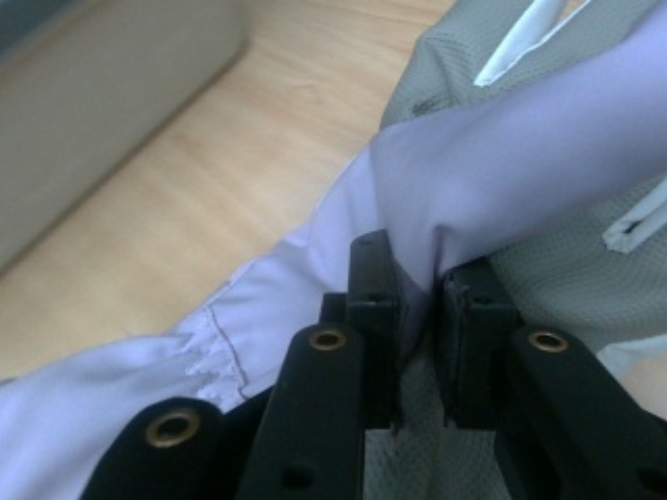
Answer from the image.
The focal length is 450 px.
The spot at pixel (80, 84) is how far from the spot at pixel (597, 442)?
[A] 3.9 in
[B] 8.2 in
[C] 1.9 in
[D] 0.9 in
B
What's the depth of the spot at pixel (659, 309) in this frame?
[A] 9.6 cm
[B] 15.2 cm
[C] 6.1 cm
A
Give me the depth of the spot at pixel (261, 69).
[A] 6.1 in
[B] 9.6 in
B
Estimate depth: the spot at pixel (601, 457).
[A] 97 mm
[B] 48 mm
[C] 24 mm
B
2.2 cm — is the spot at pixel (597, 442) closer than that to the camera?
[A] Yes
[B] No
B
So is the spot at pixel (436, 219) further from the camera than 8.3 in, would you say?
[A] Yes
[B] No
B
